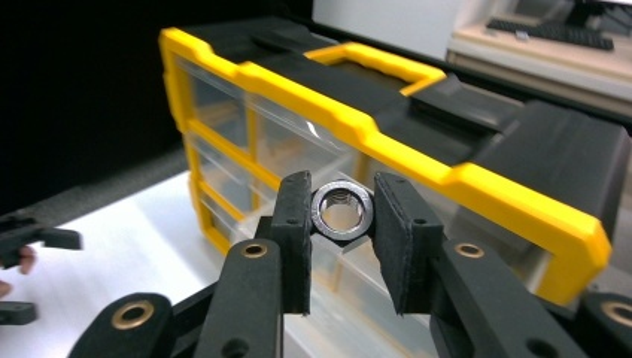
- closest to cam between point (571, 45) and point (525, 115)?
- Point (525, 115)
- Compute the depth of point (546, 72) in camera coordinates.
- 42.1 inches
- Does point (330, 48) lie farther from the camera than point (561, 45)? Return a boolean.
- False
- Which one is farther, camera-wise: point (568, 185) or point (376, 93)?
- Point (376, 93)
